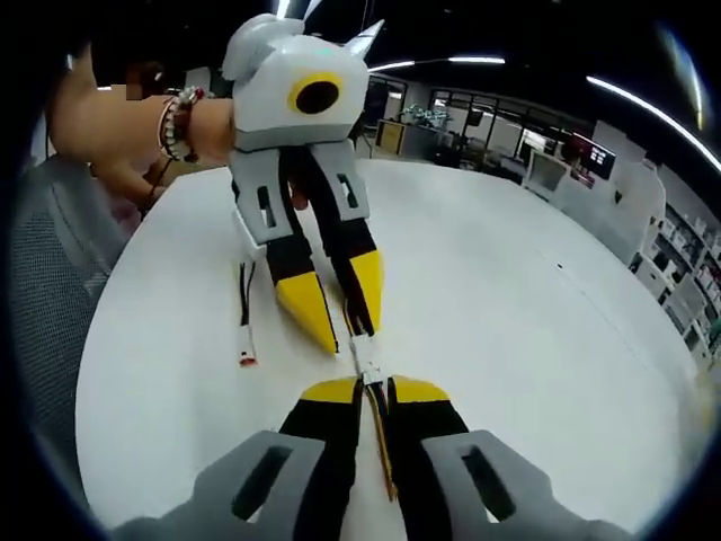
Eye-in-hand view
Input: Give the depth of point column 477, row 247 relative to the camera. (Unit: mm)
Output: roughly 286 mm
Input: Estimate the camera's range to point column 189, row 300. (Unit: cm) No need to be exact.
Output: roughly 15 cm
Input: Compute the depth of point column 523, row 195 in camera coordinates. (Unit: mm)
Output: roughly 681 mm
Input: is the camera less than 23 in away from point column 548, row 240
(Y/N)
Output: Y
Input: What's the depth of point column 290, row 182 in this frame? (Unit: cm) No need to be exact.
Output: roughly 16 cm
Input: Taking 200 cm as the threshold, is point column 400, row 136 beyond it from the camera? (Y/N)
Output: Y
